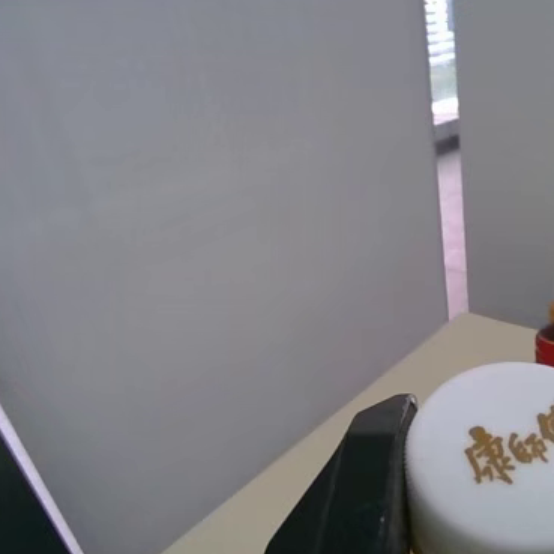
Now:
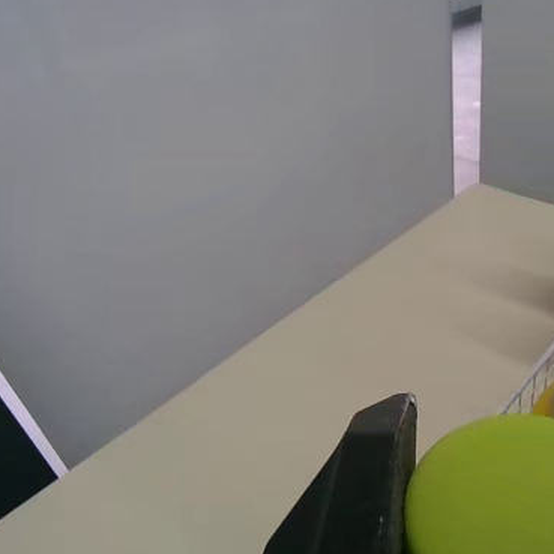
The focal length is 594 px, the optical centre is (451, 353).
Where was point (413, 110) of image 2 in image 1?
[405, 252]
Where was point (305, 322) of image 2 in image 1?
[316, 446]
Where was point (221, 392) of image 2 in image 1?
[244, 515]
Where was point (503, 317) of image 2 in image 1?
hidden
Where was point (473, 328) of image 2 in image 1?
hidden
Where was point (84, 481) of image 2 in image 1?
out of view
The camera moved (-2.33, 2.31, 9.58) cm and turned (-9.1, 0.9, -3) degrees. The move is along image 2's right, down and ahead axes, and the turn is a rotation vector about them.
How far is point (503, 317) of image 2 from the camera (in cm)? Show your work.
Same point in image 1: hidden, so can't triangulate
Depth ≈ 60.0 cm
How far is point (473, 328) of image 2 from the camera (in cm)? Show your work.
Same point in image 1: hidden, so can't triangulate
Depth ≈ 59.0 cm
